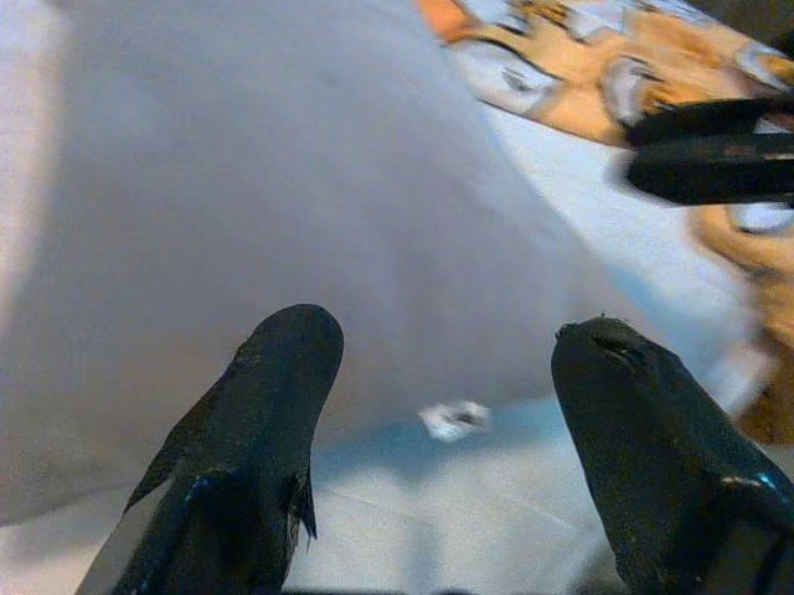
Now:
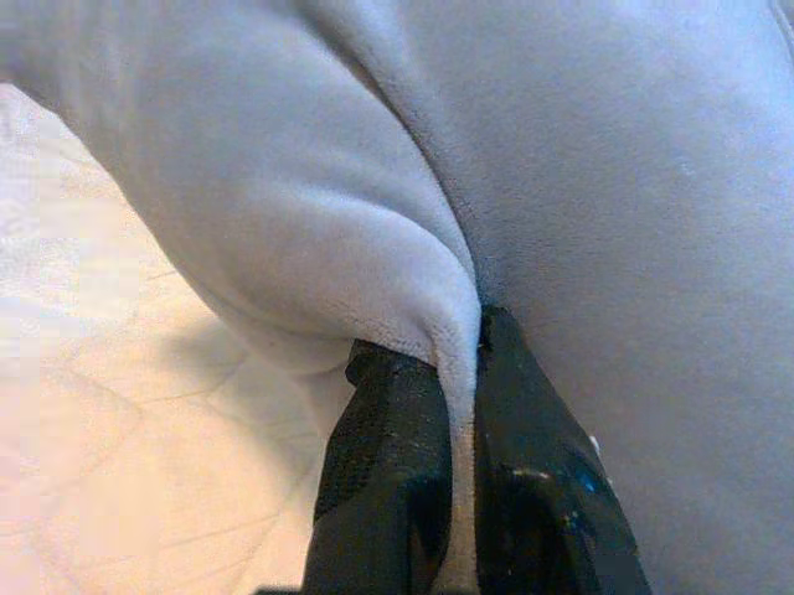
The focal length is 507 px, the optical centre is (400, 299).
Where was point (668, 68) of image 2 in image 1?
out of view
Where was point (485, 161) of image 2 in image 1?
out of view
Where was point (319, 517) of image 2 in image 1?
on the gripper
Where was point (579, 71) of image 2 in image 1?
out of view
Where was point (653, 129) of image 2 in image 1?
out of view
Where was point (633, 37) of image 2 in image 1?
out of view
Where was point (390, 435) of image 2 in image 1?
on the gripper
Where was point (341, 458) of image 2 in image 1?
on the gripper
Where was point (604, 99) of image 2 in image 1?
out of view
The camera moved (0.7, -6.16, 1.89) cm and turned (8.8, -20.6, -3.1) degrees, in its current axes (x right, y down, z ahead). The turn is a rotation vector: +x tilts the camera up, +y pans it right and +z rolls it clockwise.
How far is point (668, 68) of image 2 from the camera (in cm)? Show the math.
In image 1: out of view, so can't triangulate
Depth ≈ 8.5 cm
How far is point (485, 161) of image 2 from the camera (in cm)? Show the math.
In image 1: out of view, so can't triangulate
Depth ≈ 8.9 cm
